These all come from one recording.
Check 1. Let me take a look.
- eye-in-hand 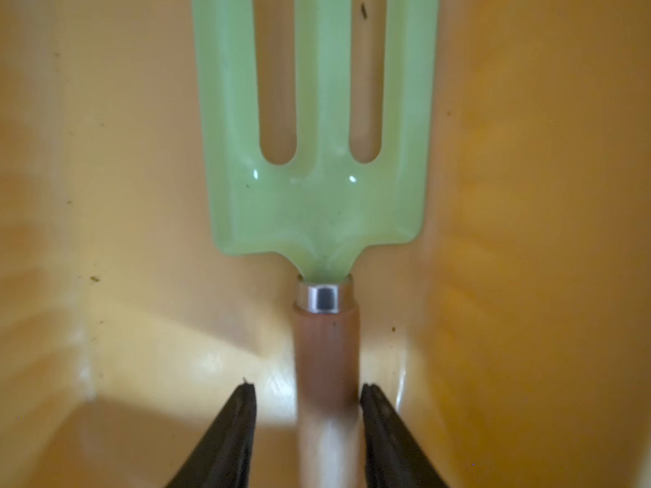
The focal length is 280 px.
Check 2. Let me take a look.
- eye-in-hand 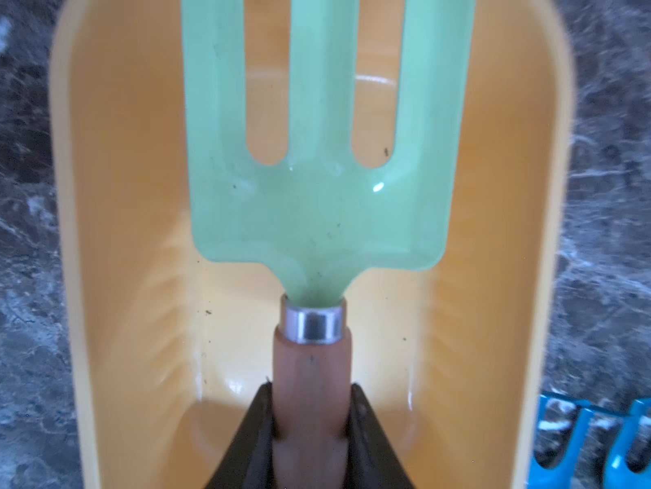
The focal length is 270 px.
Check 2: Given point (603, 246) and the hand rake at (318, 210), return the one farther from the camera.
Point (603, 246)
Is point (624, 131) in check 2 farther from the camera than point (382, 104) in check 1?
Yep
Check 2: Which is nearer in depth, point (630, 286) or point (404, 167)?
Point (404, 167)
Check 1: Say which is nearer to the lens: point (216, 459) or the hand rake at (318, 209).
Point (216, 459)
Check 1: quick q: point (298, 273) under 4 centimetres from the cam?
Nope
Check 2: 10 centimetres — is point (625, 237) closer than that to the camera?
Nope
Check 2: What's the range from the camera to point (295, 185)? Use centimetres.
7.0 centimetres
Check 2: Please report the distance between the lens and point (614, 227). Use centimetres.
17.1 centimetres
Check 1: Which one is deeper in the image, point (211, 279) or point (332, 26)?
Point (211, 279)
